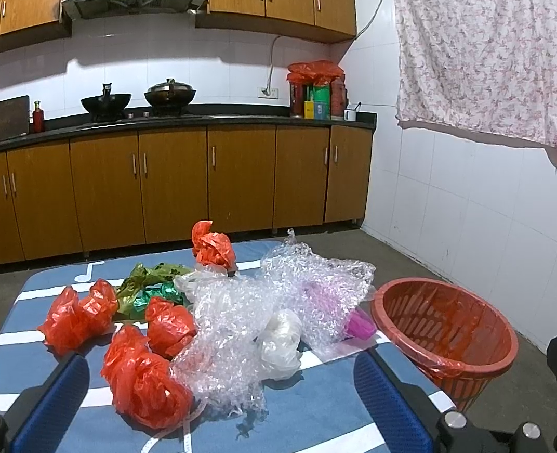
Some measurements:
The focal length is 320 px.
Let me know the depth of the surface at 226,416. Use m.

Estimated at 0.273 m.

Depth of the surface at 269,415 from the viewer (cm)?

Looks like 28.0 cm.

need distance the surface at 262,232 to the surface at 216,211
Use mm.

I get 376 mm.

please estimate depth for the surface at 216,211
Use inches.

It's about 74.0 in away.

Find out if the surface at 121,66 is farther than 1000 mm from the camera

Yes.

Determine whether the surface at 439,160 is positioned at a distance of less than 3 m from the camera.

Yes.

